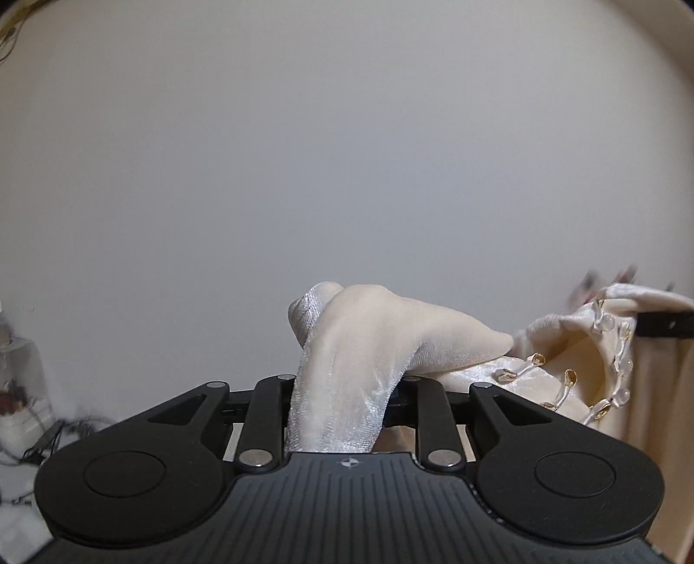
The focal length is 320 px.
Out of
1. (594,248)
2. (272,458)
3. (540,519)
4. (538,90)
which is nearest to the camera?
(540,519)

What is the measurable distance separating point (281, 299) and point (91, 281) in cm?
41.9

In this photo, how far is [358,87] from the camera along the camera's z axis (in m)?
0.53

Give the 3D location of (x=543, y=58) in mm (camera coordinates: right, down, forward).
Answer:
(514, -604, 570)

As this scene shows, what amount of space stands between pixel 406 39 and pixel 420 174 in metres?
0.31

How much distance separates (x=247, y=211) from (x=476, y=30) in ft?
2.21

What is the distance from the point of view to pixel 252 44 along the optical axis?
0.48 meters

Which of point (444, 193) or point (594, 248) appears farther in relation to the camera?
point (594, 248)

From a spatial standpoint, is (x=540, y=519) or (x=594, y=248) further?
(x=594, y=248)

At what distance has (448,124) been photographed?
0.57 metres

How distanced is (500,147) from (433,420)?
69.4cm

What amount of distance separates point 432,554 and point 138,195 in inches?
25.90

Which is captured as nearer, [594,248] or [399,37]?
[399,37]

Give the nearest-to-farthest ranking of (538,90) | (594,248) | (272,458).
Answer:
(272,458), (538,90), (594,248)

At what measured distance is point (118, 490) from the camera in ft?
0.14

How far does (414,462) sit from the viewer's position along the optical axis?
6.1 cm

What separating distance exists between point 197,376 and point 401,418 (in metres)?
0.59

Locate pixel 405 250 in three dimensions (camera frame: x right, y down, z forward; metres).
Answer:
(0.108, -0.071, 0.606)

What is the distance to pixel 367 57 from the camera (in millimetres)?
522

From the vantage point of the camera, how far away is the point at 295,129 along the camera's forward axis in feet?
1.74

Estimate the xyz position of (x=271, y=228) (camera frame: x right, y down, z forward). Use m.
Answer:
(-0.137, -0.105, 0.560)

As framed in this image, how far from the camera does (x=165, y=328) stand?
55.9cm

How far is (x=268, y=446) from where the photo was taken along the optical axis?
66 millimetres
